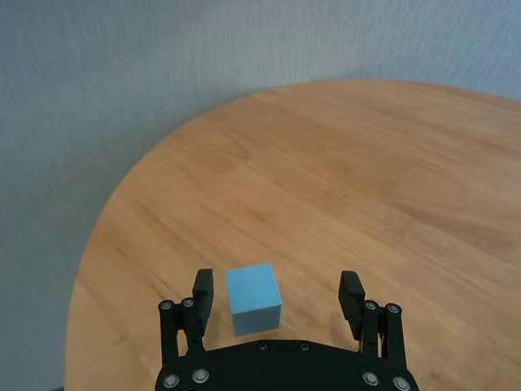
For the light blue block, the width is thirty millimetres.
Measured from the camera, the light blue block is one hundred eighty-nine millimetres away.
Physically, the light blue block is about forty-two millimetres in length.
